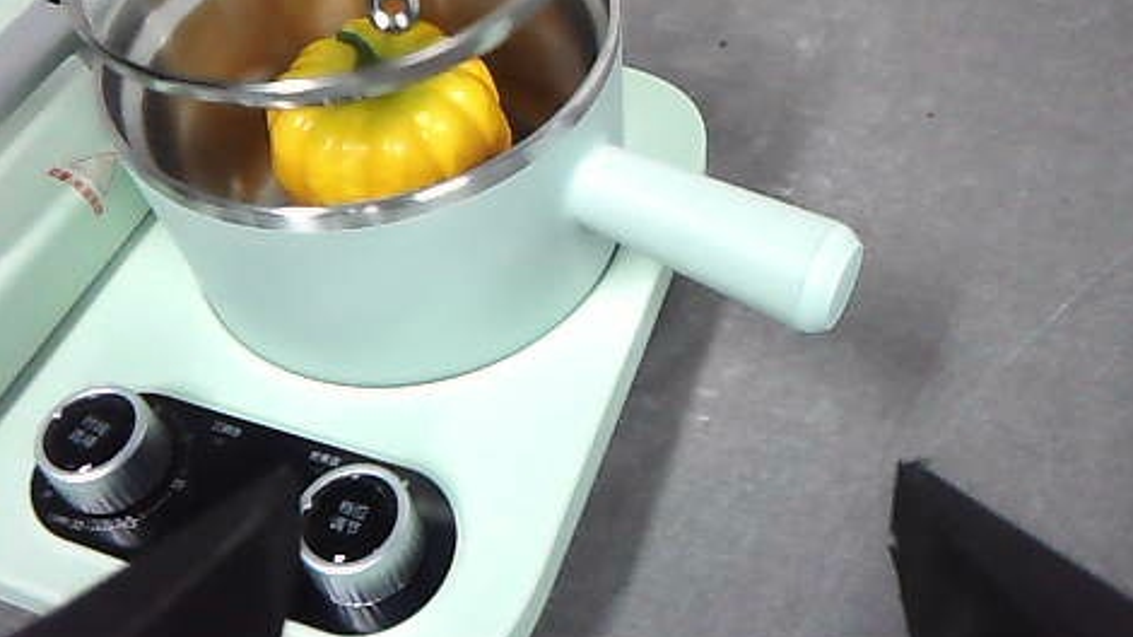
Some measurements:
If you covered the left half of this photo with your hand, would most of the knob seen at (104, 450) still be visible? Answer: no
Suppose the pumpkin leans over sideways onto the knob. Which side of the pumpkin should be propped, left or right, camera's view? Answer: left
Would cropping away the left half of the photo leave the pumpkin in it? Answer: no
